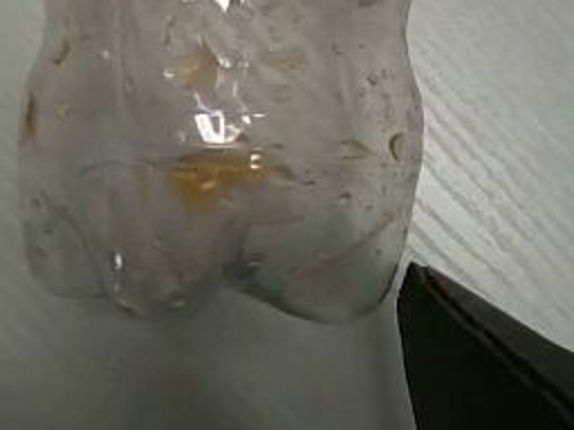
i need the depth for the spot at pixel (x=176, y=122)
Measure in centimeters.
11.6 centimeters
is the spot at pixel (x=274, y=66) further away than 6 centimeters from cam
Yes
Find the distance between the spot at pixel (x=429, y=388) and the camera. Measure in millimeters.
138 millimeters
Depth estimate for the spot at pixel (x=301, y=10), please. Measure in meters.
0.113 meters
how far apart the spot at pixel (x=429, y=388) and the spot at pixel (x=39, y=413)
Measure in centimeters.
7.6 centimeters
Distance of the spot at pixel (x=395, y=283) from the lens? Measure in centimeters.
16.8 centimeters
